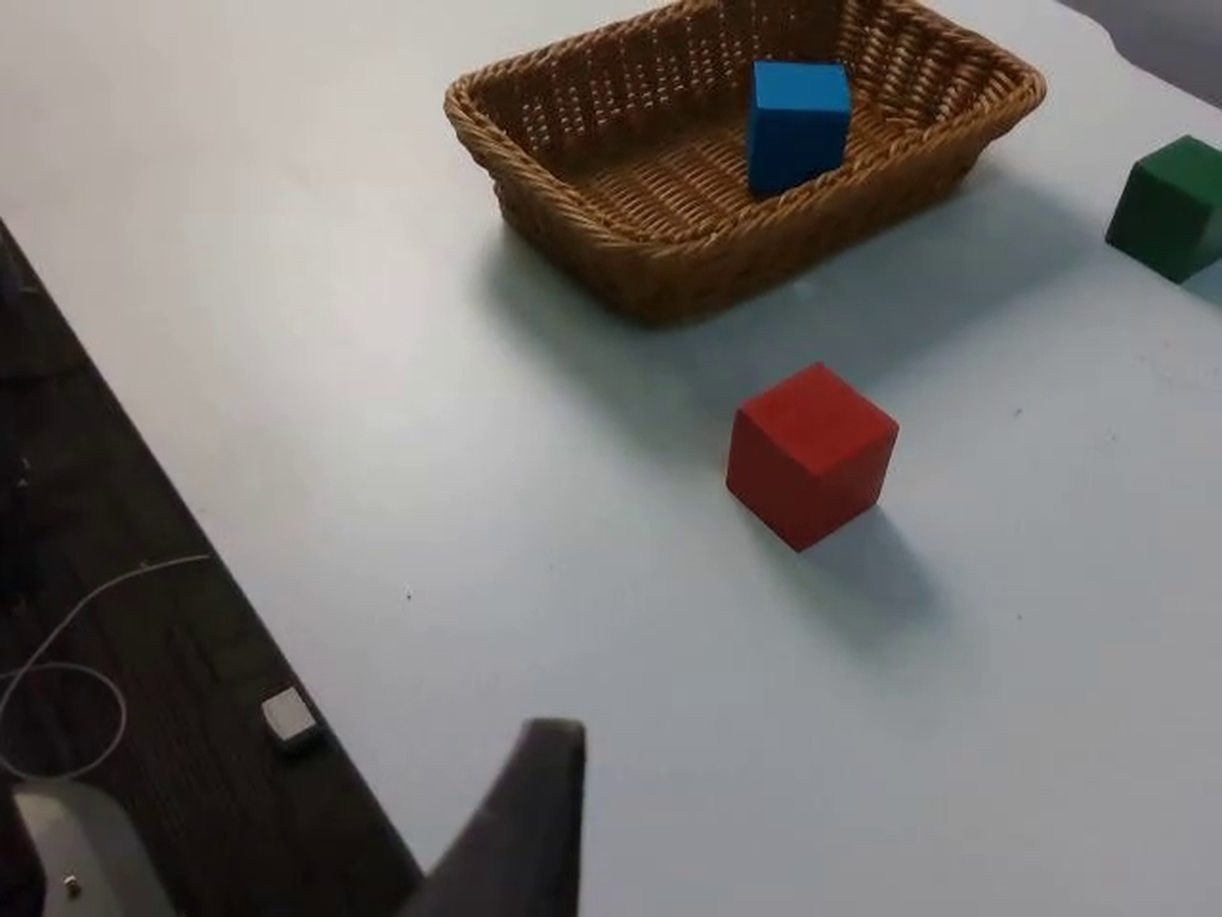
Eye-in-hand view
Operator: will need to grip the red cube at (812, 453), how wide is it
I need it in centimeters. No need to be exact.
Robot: 7 cm
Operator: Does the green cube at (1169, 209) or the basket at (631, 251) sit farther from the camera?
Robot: the green cube
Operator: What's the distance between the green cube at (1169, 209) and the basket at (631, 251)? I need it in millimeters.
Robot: 301 mm
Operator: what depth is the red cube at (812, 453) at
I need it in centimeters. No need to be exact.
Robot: 47 cm
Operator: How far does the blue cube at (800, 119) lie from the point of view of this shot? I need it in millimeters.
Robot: 623 mm
